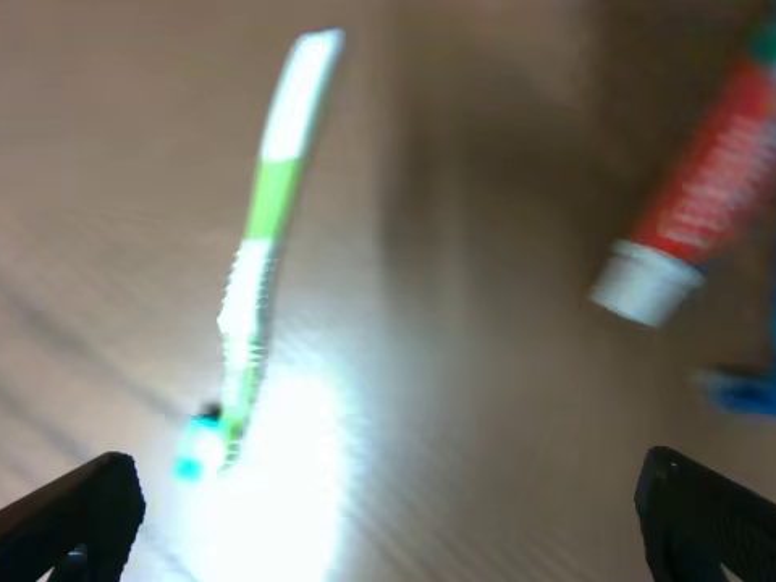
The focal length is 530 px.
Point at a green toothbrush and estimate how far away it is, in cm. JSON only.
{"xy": [215, 430], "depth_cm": 22.2}
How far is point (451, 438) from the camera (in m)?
0.212
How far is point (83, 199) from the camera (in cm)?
21.7
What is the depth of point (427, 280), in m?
0.206
